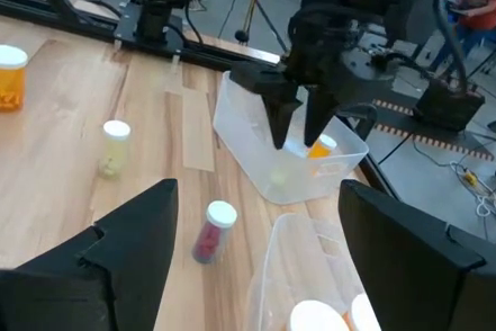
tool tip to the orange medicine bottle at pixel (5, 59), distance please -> Approximately 39.4cm
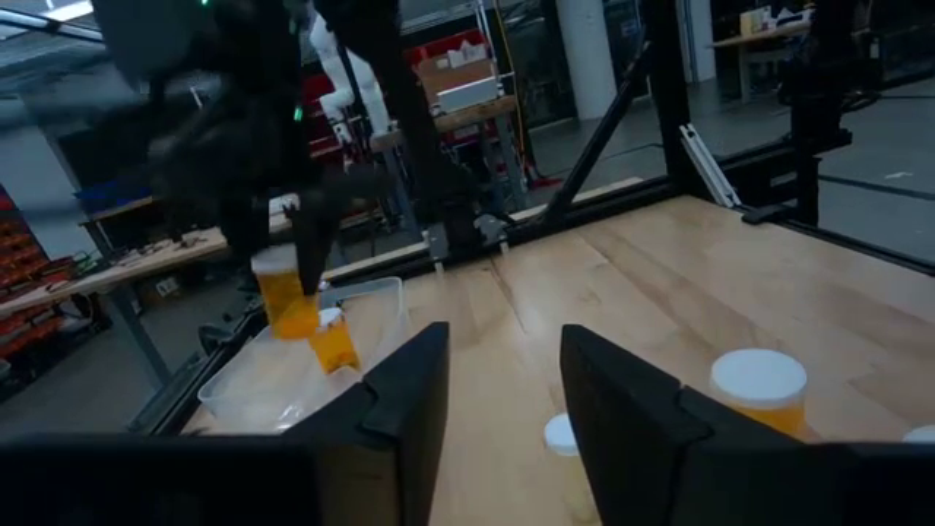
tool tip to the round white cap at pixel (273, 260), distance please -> Approximately 30.8cm
